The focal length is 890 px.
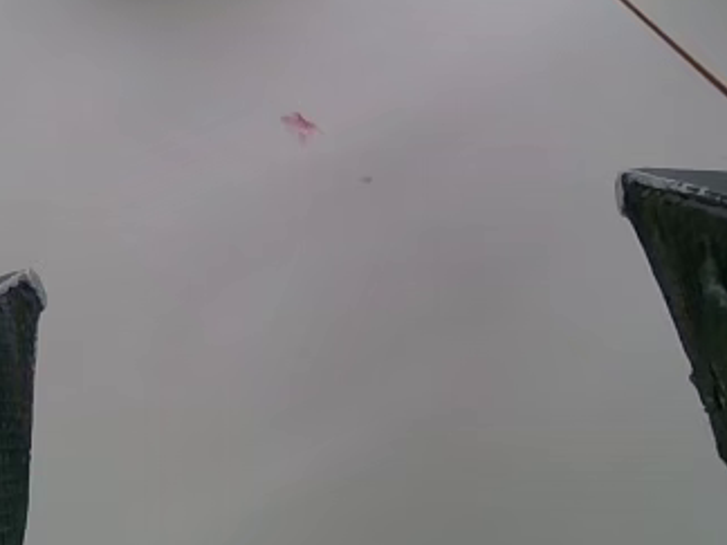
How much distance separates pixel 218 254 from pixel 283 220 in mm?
23

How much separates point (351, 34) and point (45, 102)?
0.359ft

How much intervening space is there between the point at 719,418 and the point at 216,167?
0.694ft

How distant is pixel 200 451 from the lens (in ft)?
0.786

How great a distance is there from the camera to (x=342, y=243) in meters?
0.274

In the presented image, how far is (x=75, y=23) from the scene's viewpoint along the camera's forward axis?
307 mm

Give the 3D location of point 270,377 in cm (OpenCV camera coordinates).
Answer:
(-2.6, 2.9, 25.0)

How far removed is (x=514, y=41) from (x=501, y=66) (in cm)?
1.2

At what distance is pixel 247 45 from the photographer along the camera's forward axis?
0.303m

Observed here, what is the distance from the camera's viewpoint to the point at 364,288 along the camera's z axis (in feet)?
0.878

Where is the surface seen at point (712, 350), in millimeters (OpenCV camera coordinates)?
(33, 7, 90)

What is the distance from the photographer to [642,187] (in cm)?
10.2

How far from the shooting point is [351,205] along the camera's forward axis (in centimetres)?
28.1

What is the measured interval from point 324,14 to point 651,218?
0.233 m

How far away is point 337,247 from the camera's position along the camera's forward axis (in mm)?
273

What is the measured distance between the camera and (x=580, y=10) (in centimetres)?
32.5

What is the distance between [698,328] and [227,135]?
215 millimetres

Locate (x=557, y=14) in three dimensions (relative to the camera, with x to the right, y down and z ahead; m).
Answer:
(0.069, -0.093, 0.324)
